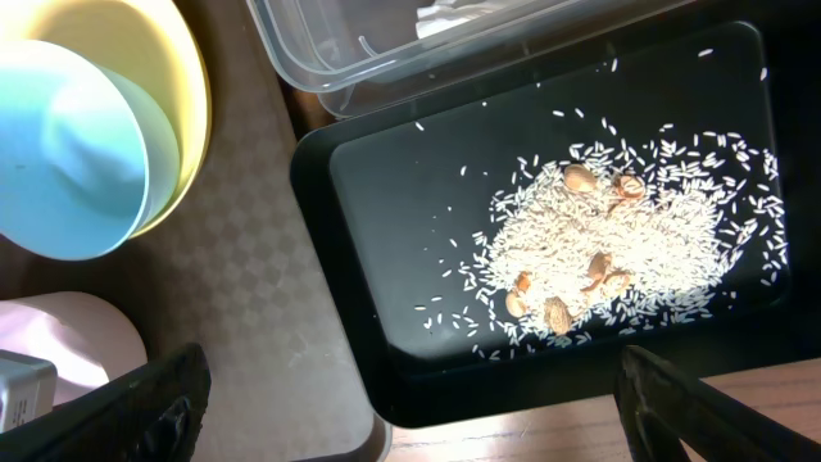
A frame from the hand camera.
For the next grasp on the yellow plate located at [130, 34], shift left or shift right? Left, I think.
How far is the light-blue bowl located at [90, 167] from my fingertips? The light-blue bowl is 28.8 cm away.
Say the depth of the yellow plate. It's roughly 25.2 cm from the lens.
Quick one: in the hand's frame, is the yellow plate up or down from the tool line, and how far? Around 7.5 cm up, I think.
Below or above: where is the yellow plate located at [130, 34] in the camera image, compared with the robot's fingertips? The yellow plate located at [130, 34] appears above the robot's fingertips in the camera image.
